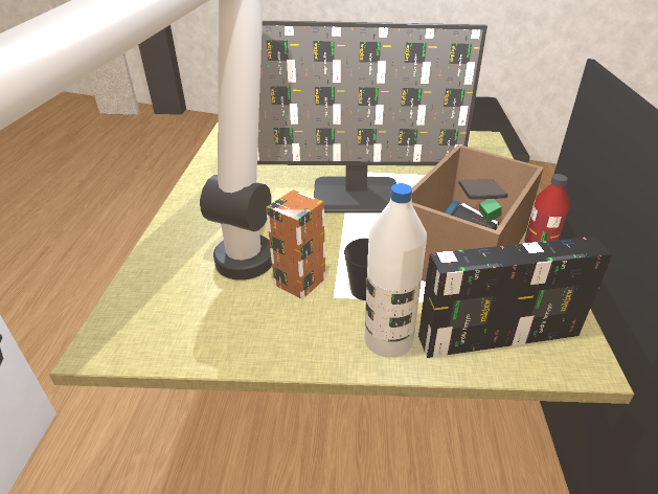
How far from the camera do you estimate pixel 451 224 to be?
0.871 meters

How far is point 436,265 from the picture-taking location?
0.728 m

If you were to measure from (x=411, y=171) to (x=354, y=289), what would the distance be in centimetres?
54.8

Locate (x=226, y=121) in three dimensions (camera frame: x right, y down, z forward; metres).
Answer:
(-0.180, -0.221, 0.860)

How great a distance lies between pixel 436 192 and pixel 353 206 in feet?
0.738

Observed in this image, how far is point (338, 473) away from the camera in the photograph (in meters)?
1.574

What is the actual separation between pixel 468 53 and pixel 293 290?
0.633 m

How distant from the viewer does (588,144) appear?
139.7 centimetres

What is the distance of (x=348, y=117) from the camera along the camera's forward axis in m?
1.119

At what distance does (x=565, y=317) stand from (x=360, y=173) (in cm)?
60.6

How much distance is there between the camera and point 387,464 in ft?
5.221

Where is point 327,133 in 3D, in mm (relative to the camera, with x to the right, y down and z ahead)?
(-2, -271, 1145)

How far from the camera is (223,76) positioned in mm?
834

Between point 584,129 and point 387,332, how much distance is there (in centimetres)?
106.4

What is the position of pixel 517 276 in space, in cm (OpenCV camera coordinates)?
(29.6, 4.7, 74.0)

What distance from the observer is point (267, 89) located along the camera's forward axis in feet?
3.555

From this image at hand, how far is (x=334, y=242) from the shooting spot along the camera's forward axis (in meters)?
1.096

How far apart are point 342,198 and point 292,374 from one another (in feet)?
1.771
